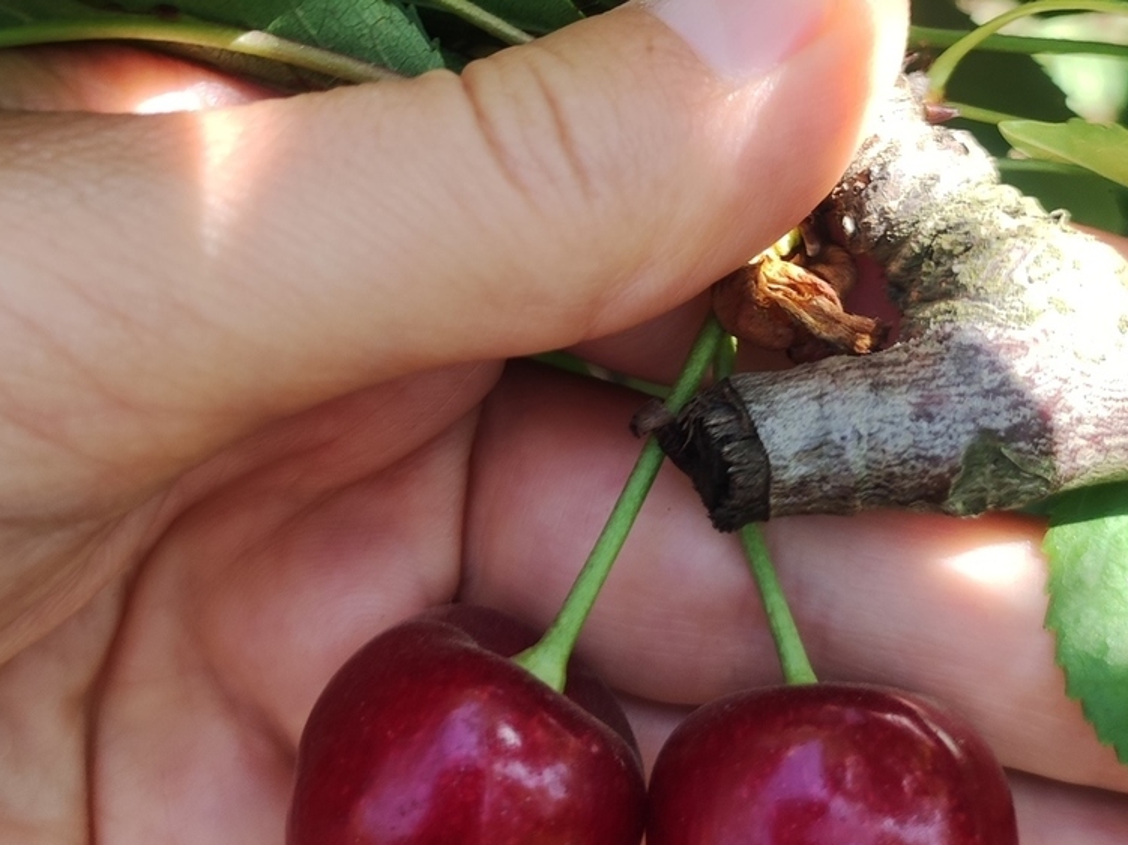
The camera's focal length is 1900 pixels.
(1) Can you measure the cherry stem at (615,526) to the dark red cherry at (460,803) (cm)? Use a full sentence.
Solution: From the cherry stem at (615,526) to the dark red cherry at (460,803) it is 2.5 centimetres.
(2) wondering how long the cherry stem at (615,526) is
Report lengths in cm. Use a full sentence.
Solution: Measured end to end, the cherry stem at (615,526) is approximately 3.0 centimetres.
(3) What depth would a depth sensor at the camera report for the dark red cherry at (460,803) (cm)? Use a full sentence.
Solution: The range from the camera to the dark red cherry at (460,803) is 13.1 centimetres.
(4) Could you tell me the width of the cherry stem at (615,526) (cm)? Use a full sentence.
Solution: The true width of the cherry stem at (615,526) is 0.2 centimetres.
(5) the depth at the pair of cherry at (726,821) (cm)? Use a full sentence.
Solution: The distance between the camera and the pair of cherry at (726,821) comes out to 13.2 centimetres.
